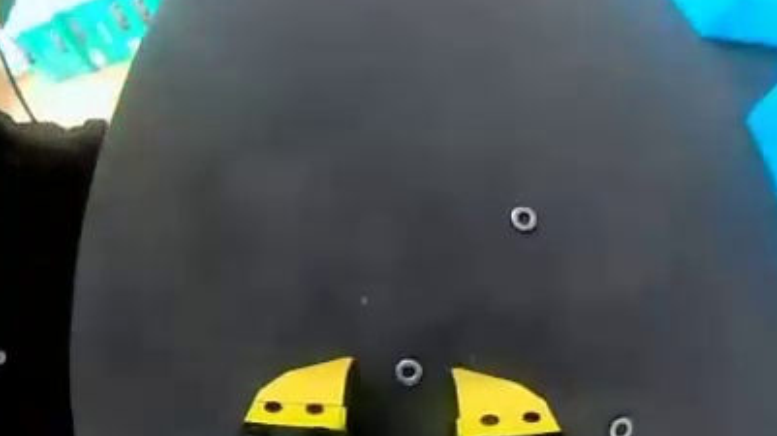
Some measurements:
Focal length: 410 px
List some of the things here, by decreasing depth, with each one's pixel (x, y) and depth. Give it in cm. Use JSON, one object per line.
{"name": "small metal nut", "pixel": [522, 218], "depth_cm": 15.3}
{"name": "small metal nut", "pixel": [409, 373], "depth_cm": 12.7}

